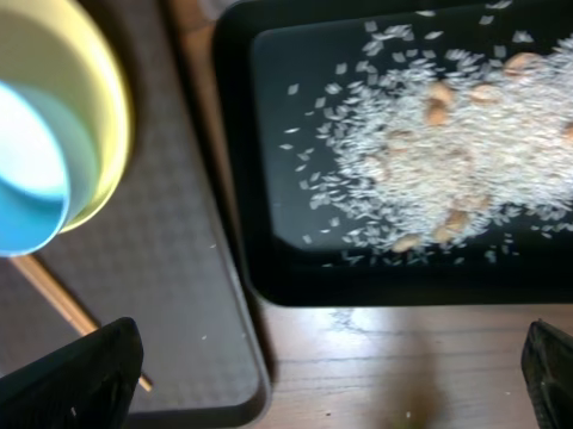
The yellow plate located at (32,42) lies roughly 11.9 inches from the fingertips.
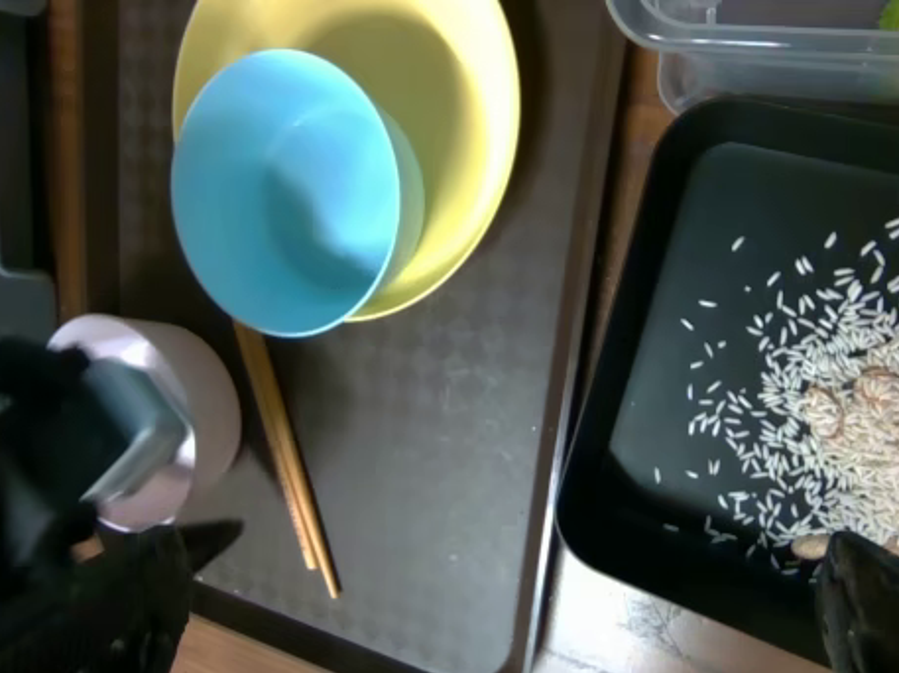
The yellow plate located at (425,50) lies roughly 10.1 inches from the fingertips.
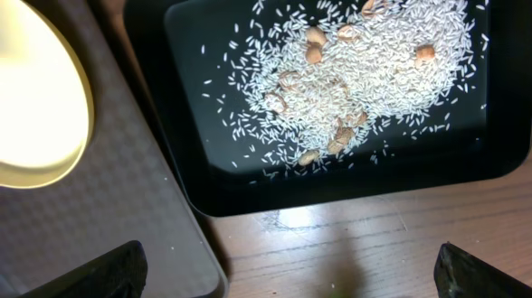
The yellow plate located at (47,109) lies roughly 11.9 inches from the fingertips.
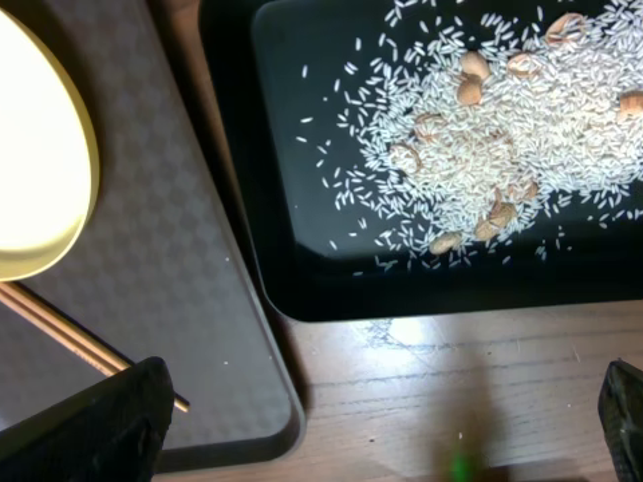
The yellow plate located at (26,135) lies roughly 12.0 inches from the fingertips.
